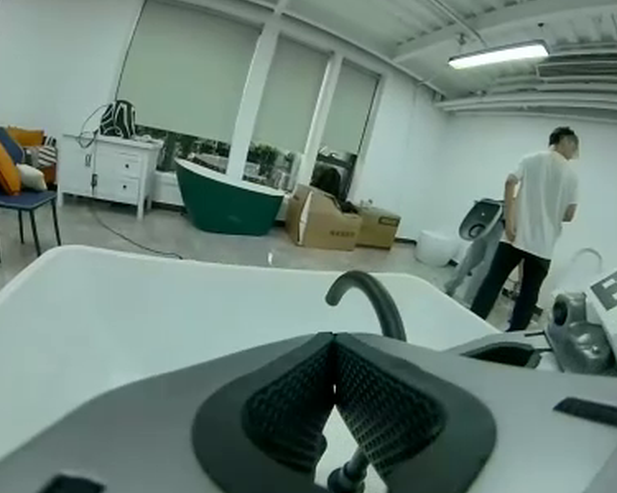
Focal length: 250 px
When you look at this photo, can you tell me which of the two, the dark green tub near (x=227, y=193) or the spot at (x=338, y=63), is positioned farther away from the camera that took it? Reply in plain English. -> Of the dark green tub near (x=227, y=193) and the spot at (x=338, y=63), the camera is farther from the spot at (x=338, y=63).
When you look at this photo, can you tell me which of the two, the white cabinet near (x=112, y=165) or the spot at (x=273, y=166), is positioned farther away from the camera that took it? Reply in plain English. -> Of the white cabinet near (x=112, y=165) and the spot at (x=273, y=166), the camera is farther from the spot at (x=273, y=166).
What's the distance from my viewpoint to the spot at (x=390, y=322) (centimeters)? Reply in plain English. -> The depth of the spot at (x=390, y=322) is 23.0 cm.
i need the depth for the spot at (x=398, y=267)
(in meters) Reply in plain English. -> In this image, the depth of the spot at (x=398, y=267) is roughly 2.910 m.
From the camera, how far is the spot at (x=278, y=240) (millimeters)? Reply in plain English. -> From where the picture was taken, the spot at (x=278, y=240) is about 2747 mm away.
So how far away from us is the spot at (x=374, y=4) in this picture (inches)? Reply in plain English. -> The depth of the spot at (x=374, y=4) is 70.7 in.
